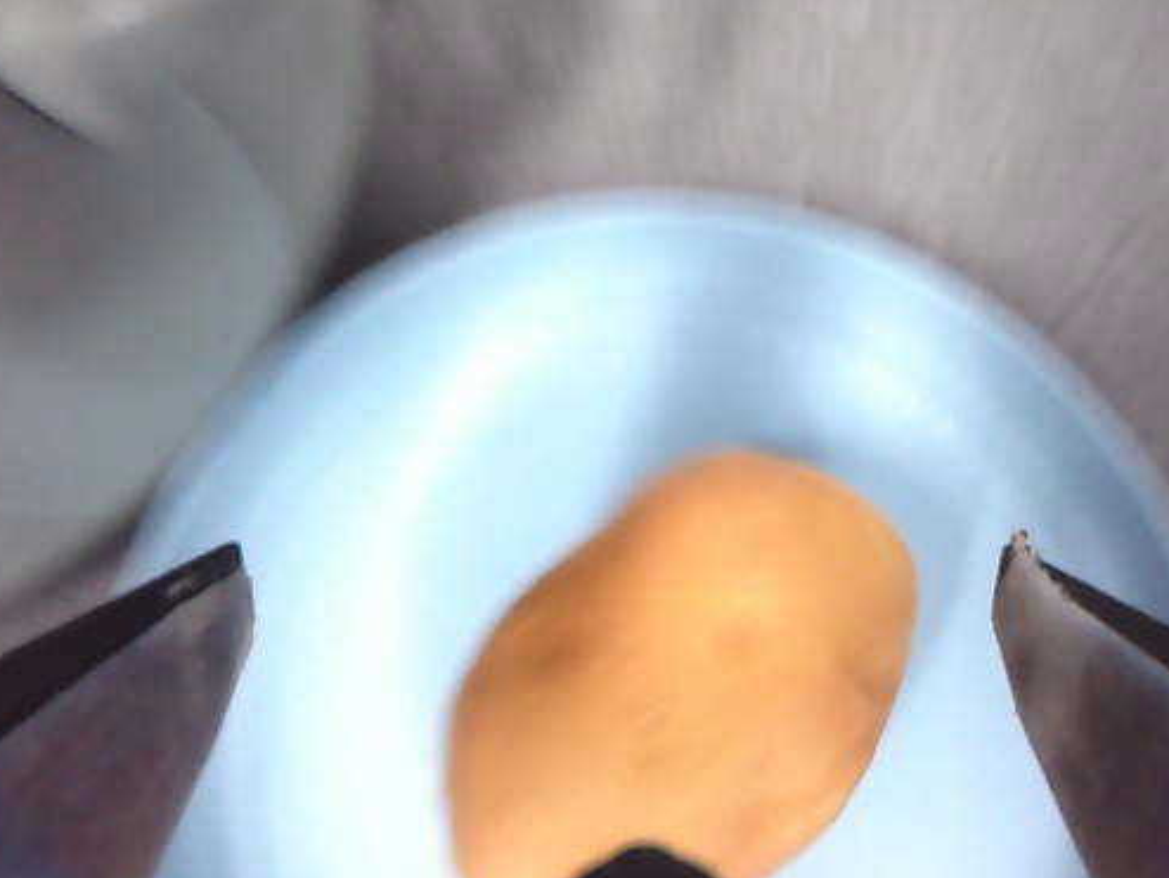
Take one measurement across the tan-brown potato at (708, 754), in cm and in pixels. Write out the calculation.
Physical size ~ 5.6 cm
Edges: (551, 570), (794, 854)
Size in pixels = sqrt((794 - 551)**2 + (854 - 570)**2) = 374 px
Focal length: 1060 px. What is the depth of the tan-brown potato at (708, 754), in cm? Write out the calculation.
Depth = focal length * physical size / size in pixels = 1060 * 5.6 / 374 = 15.9 cm
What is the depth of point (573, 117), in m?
0.254
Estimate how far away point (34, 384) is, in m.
0.167
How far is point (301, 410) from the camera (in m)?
0.218
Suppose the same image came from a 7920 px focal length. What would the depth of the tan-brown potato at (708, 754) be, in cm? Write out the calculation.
Depth = focal length * physical size / size in pixels = 7920 * 5.6 / 374 = 118.6 cm
